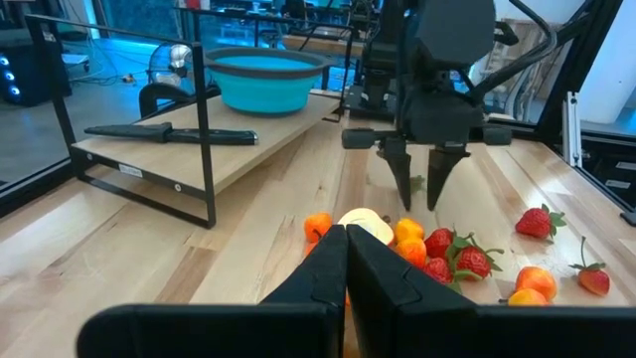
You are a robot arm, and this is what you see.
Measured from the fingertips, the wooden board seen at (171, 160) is 31.9cm away.
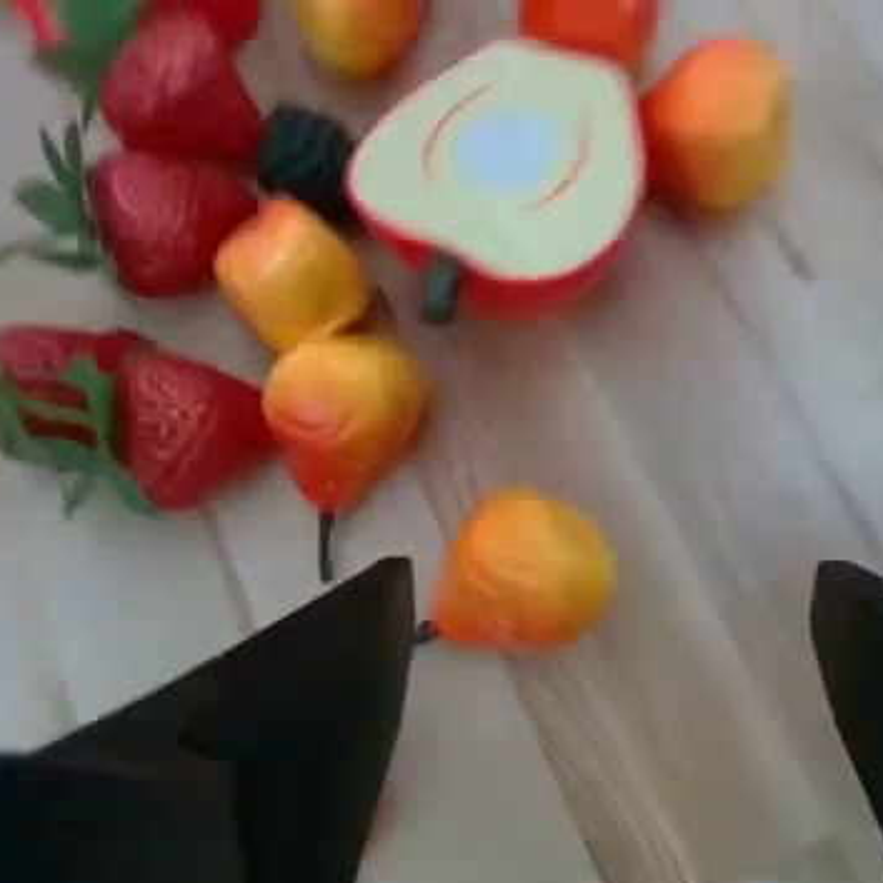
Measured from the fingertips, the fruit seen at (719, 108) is 9.7cm away.
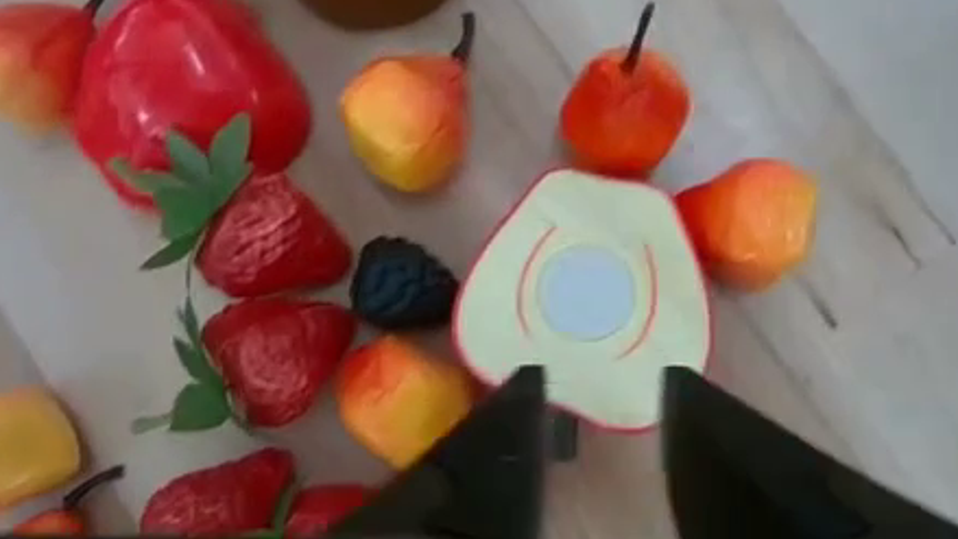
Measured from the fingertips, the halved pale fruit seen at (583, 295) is 4.9cm away.
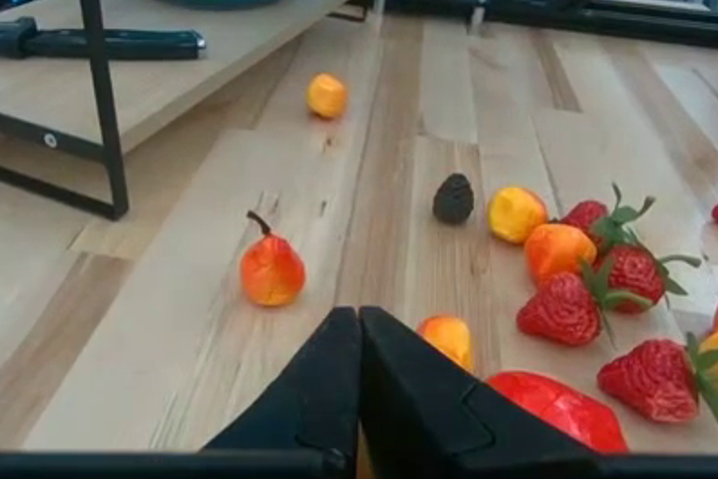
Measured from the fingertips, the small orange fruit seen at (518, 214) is 22.9cm away.
